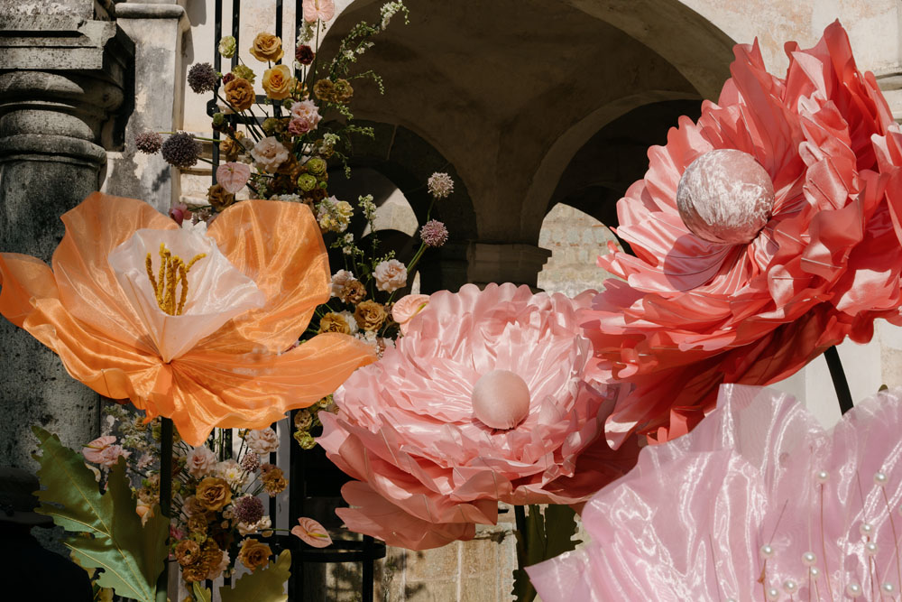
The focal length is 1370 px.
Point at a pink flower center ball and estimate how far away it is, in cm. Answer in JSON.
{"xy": [725, 197], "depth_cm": 199.7}
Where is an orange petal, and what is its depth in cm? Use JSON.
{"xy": [256, 384], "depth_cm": 258.7}
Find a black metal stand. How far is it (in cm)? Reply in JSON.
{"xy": [839, 379], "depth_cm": 212.3}
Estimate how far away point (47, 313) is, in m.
2.485
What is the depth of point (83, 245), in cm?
260.7
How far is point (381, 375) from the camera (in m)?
2.651
